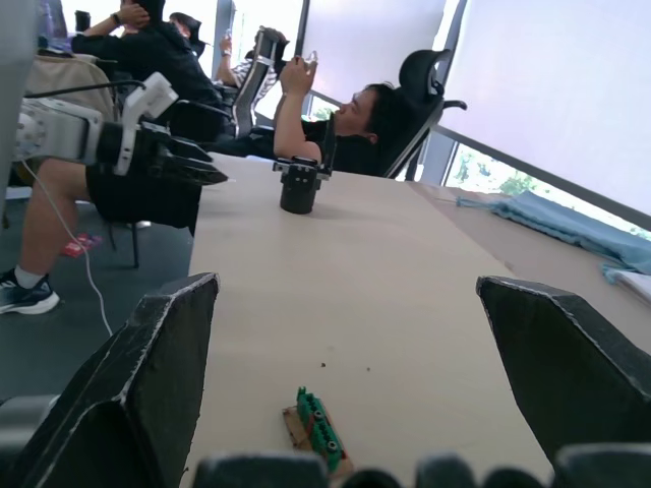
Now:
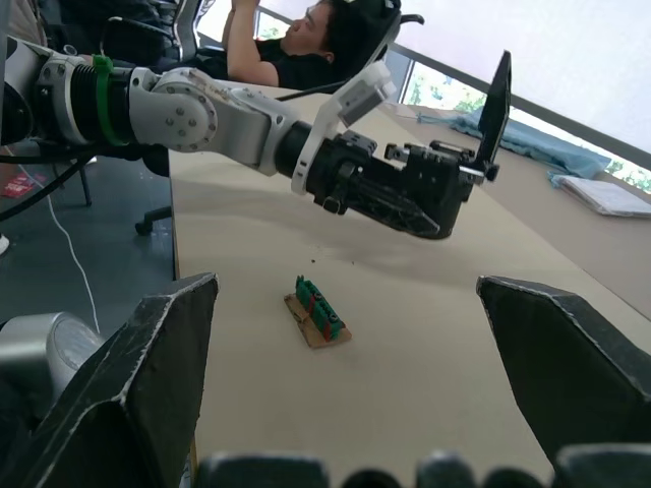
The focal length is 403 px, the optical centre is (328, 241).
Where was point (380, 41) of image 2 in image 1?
[423, 124]
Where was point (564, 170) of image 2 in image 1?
[620, 263]
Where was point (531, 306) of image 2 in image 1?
on the gripper
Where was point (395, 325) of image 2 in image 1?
[408, 457]
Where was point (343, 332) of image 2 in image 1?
[342, 464]
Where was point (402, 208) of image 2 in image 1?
moved
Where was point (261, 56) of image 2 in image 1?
[306, 136]
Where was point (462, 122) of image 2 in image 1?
[504, 207]
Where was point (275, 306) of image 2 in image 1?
[271, 420]
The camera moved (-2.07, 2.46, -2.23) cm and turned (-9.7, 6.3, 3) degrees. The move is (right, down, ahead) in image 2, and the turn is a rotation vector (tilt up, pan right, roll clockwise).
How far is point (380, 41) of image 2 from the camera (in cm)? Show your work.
Same point in image 1: (423, 124)
Lens distortion: small
With the camera's turn undone = (423, 124) rotated by (9.7, -6.3, -3) degrees = (374, 45)
Disparity in x = 374 - 380 = -6 px, too small to triangulate
Depth ≈ 116.9 cm
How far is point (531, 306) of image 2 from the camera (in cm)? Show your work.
Same point in image 1: it moves with the camera, so can't triangulate
Depth ≈ 8.2 cm
